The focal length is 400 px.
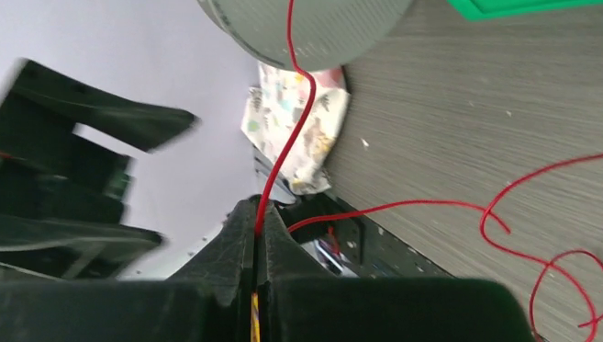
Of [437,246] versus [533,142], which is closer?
[533,142]

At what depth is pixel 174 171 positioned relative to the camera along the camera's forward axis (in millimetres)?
813

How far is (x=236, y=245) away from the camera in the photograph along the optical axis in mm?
98

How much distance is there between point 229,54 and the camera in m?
0.79

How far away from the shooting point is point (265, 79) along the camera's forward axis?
28.55 inches

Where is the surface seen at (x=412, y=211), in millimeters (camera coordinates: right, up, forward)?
(119, -44, 443)

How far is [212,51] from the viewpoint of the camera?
769 millimetres

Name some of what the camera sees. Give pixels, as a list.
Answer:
- red cable [276,172]

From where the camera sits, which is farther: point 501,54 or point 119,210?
point 501,54

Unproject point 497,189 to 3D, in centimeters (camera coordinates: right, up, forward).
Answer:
(15.9, -1.5, 33.8)

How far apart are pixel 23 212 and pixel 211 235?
2.234ft

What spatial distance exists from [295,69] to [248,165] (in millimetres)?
577

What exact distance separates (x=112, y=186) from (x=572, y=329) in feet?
1.15

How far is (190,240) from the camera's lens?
876 mm

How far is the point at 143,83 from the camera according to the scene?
726mm

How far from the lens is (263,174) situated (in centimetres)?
86.1

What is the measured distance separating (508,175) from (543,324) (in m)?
0.12

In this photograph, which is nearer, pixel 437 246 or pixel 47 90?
pixel 47 90
